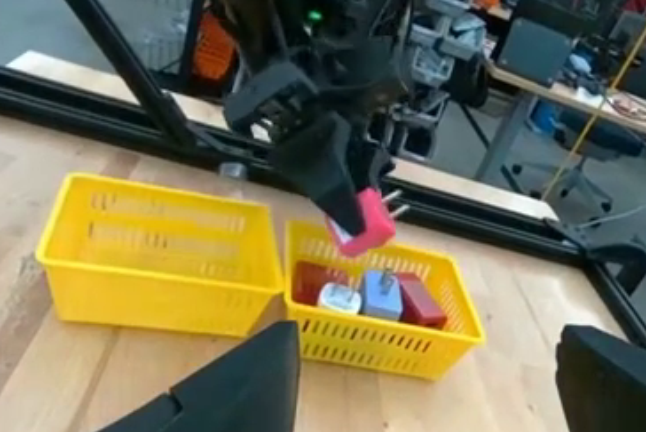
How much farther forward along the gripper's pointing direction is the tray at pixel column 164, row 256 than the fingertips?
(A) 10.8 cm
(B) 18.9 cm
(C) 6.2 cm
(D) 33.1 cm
D

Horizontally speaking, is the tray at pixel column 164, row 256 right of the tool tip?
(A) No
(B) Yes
A

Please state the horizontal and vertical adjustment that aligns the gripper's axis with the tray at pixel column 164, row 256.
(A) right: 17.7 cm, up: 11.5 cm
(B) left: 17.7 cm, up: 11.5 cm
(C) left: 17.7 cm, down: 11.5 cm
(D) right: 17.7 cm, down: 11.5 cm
C

